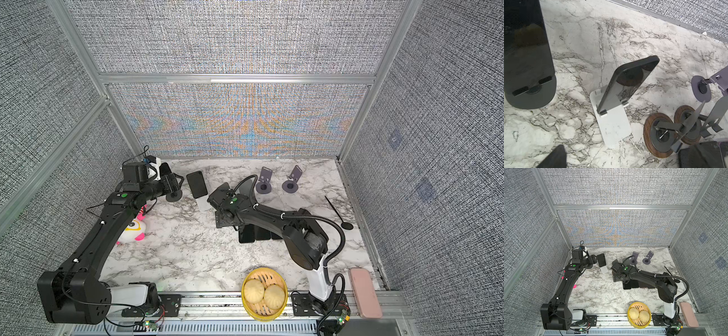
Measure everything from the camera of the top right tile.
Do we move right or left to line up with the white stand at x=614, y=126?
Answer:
For the white stand at x=614, y=126, it's left.
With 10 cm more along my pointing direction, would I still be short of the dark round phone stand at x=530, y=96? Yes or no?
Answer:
yes
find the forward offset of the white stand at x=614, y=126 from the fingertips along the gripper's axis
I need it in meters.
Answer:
That'd be 0.172 m.
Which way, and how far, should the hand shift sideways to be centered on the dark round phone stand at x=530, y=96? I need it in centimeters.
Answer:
Just about 17.6 cm to the left.
